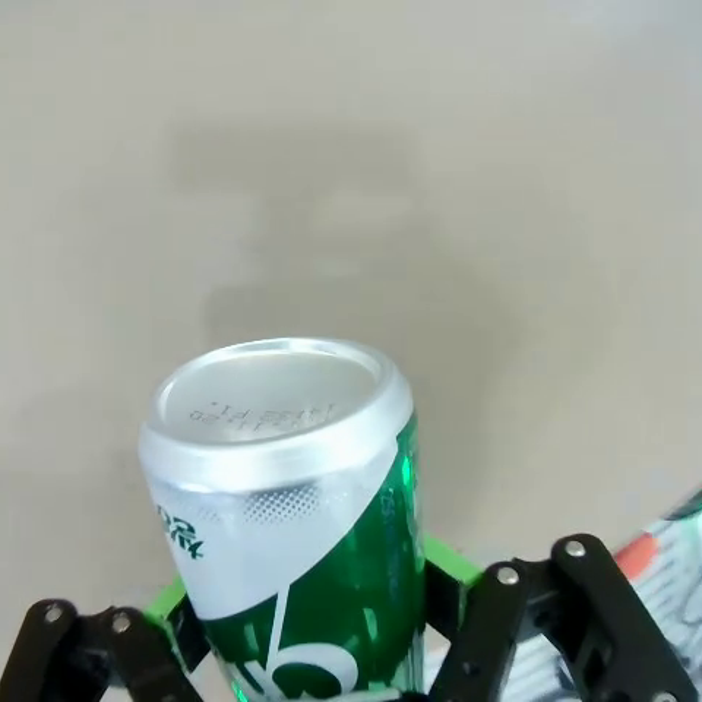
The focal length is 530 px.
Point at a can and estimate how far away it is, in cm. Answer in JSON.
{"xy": [278, 442], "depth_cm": 8.3}
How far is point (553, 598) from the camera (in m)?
0.093
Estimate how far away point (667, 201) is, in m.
0.187
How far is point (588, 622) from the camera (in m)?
0.084
